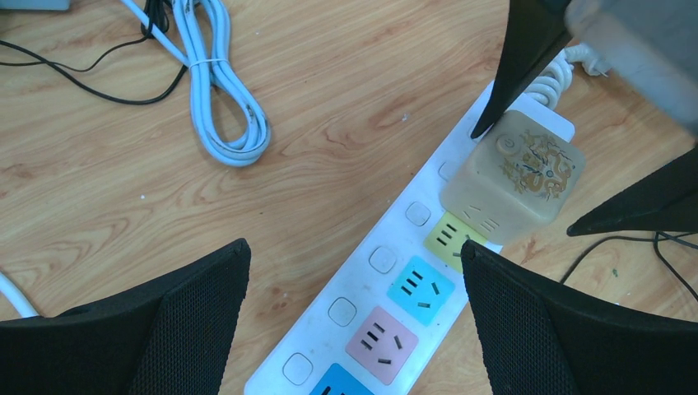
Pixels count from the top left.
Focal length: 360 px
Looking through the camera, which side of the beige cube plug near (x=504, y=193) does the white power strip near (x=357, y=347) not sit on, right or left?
right

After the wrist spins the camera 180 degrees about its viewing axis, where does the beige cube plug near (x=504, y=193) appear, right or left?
left

